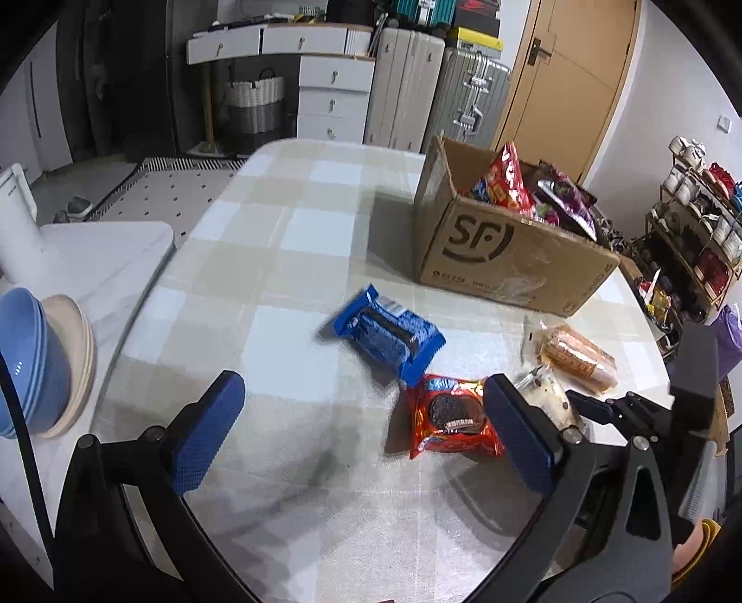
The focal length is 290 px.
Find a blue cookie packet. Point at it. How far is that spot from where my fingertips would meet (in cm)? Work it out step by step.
Where the fingertips would meet: pixel (364, 365), depth: about 13.1 cm
Blue cookie packet: pixel (387, 331), depth: about 21.9 cm
Ahead = object depth - fingertip depth = 21.9 - 13.1 = 8.8 cm
Right of the fingertips: about 1.8 cm
Down from the fingertips: about -0.3 cm
Straight-line distance = sqrt(ahead^2 + right^2 + down^2) = sqrt(8.8^2 + 1.8^2 + (-0.3)^2) = 9.0 cm
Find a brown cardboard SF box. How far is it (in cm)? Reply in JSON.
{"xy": [482, 250], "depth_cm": 25.8}
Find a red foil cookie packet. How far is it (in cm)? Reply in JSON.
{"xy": [446, 409], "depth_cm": 19.1}
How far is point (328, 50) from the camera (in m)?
1.118
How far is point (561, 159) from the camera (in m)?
2.026
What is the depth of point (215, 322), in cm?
23.0
